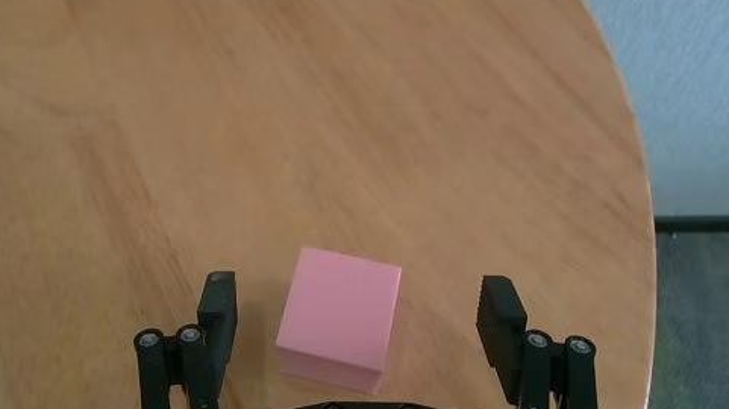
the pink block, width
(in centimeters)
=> 3.0
